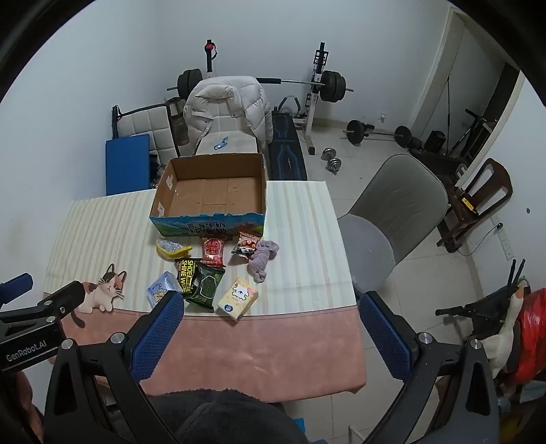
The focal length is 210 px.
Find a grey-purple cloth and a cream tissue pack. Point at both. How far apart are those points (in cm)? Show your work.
Grey-purple cloth: pixel (263, 258), depth: about 56.3 cm
Cream tissue pack: pixel (238, 299), depth: about 49.5 cm
Offset across the image: about 11.1 cm
Depth offset = 56.3 - 49.5 = 6.8 cm
Distance = sqrt(offset across the image^2 + depth offset^2) = sqrt(11.1^2 + 6.8^2) = 13.0 cm
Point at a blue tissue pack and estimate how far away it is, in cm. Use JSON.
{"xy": [159, 289], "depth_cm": 49.3}
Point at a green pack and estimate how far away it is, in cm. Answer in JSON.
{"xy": [204, 285], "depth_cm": 50.1}
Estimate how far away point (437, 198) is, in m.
0.685
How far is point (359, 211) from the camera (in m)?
1.037
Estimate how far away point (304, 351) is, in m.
0.472
